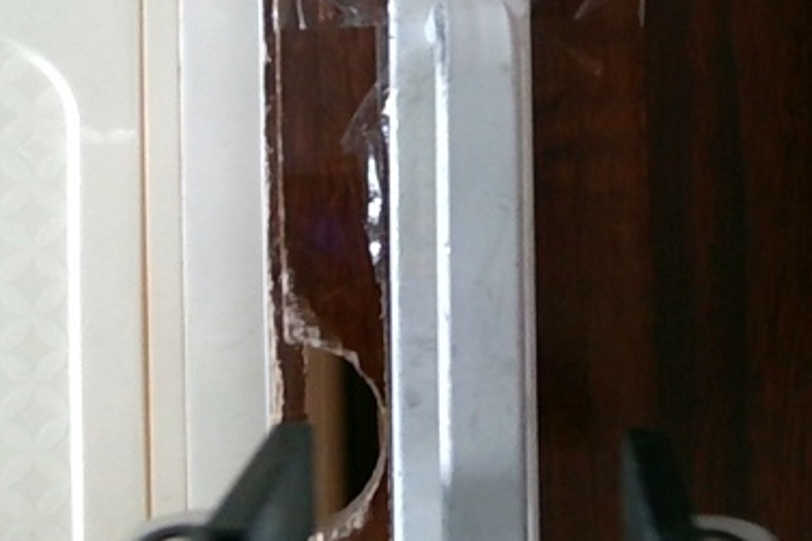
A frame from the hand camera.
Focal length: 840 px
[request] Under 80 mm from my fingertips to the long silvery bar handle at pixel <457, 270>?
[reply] yes
